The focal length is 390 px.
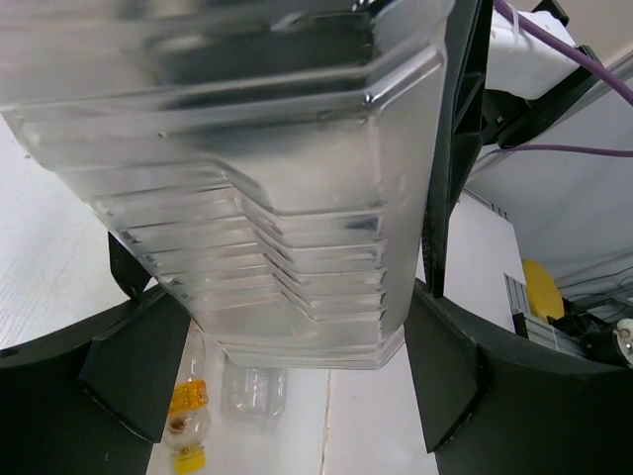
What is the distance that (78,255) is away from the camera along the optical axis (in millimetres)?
463

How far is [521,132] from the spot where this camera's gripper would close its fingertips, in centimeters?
37.7

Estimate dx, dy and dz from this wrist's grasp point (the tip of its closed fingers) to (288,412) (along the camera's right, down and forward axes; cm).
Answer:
(-2.2, 21.2, 37.0)

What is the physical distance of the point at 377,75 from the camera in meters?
0.06

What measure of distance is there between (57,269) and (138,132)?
17.81 inches

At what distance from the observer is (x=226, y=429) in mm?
467

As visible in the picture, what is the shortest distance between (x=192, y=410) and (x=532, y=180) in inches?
40.41

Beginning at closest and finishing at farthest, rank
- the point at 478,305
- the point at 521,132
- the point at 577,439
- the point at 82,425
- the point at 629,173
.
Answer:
the point at 577,439 → the point at 82,425 → the point at 521,132 → the point at 478,305 → the point at 629,173

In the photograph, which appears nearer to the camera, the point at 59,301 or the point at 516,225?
the point at 59,301

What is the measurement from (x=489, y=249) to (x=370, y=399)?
1.951ft

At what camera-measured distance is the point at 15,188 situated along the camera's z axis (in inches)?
18.01

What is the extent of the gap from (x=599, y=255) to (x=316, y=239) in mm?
1608

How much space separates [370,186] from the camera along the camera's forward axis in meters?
0.07

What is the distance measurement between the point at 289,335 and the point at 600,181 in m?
1.23

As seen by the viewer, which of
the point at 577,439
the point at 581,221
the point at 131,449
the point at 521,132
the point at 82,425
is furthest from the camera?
the point at 581,221

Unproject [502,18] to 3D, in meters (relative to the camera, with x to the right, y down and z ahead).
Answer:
(0.153, -0.176, 0.304)

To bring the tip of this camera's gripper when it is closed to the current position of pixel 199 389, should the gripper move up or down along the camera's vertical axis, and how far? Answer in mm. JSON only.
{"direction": "down", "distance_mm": 145}

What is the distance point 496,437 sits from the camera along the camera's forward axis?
0.231 ft

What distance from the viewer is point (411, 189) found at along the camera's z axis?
0.249 ft

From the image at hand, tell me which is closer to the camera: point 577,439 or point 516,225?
point 577,439

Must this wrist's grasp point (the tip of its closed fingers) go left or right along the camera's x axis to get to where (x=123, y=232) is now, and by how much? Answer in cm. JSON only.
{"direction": "left", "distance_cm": 4.1}

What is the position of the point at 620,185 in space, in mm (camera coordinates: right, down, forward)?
(853, -153, 1051)

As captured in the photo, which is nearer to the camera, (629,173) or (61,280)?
(61,280)

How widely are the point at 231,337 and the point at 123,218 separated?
65mm

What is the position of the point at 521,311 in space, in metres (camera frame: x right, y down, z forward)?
(0.524, 0.172, 0.948)

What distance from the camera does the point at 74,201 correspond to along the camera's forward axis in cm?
48.9

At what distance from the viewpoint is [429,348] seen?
0.362ft
